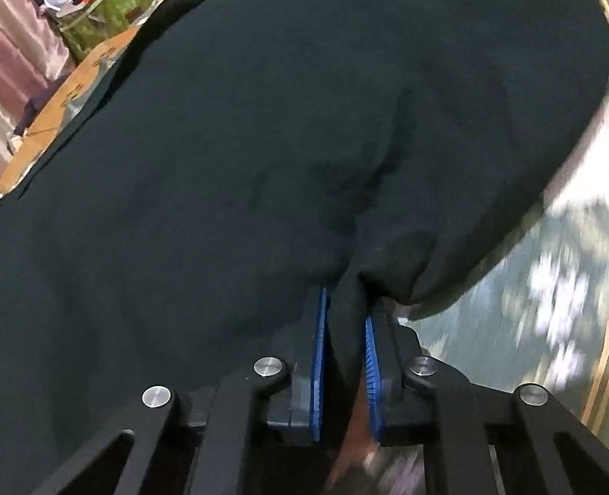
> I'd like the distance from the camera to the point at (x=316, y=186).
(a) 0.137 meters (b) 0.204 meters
(a) 0.137 meters
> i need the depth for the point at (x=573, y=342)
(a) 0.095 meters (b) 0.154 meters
(a) 0.095 meters
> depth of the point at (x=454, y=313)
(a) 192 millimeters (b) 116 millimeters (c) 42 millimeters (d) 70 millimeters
(b) 116 millimeters
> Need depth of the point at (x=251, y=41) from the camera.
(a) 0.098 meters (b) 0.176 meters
(b) 0.176 meters
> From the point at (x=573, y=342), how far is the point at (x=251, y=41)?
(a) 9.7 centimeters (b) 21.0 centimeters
(b) 21.0 centimeters
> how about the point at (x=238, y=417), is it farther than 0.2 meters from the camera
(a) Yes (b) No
(b) No
